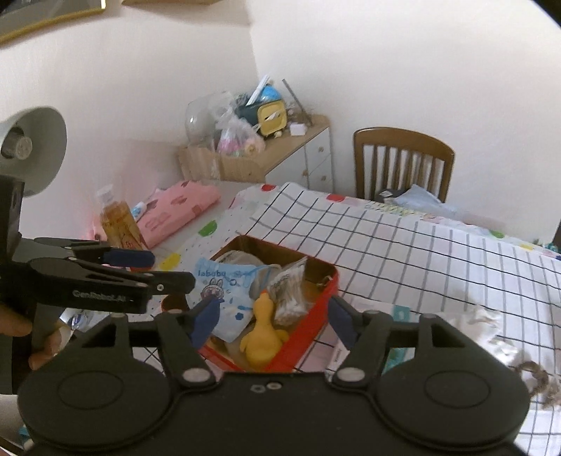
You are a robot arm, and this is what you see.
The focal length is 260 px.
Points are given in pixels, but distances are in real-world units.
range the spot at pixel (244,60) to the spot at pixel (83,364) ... 1.309 m.
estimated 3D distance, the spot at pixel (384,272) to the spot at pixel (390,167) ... 0.848 m.
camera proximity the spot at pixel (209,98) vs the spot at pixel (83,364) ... The spot at pixel (83,364).
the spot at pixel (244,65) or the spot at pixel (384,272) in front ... The spot at pixel (384,272).
